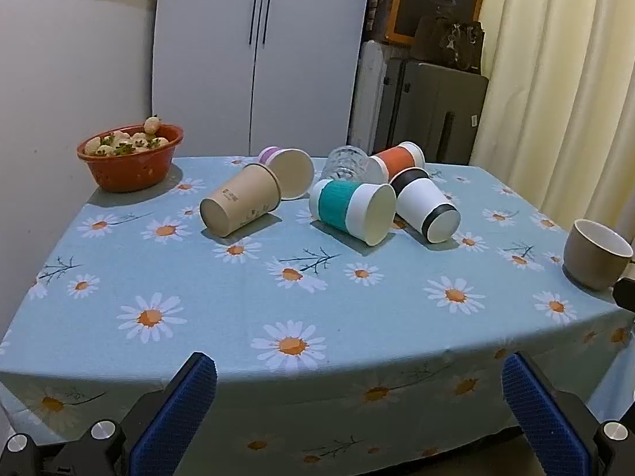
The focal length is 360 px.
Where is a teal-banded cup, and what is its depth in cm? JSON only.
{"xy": [360, 210], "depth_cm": 39.7}
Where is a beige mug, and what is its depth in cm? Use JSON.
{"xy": [596, 257], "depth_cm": 39.1}
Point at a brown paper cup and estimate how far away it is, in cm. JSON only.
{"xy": [251, 193], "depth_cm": 40.1}
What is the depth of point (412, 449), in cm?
40.8
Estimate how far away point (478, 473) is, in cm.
58.4
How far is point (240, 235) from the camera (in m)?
0.41
